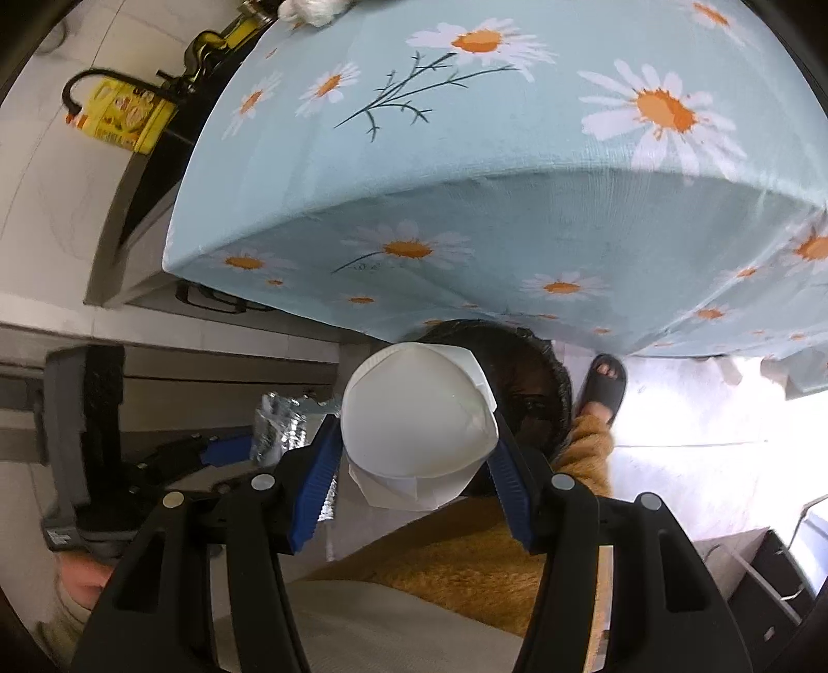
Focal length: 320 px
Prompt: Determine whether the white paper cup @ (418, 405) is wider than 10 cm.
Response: No.

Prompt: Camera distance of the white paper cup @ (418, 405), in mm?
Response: 106 mm, roughly.

